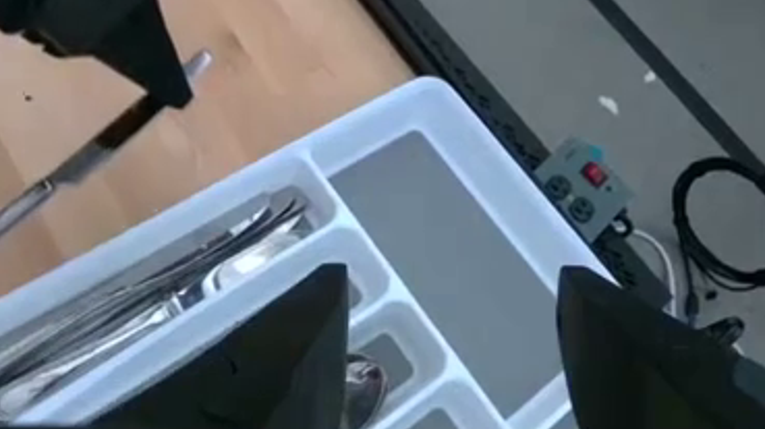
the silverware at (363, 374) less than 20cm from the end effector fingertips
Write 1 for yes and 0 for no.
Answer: 0
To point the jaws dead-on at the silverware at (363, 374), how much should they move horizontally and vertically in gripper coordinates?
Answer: left 2.9cm, down 20.0cm
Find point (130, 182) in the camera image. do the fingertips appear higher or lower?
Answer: lower
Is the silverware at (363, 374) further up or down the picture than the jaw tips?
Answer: down
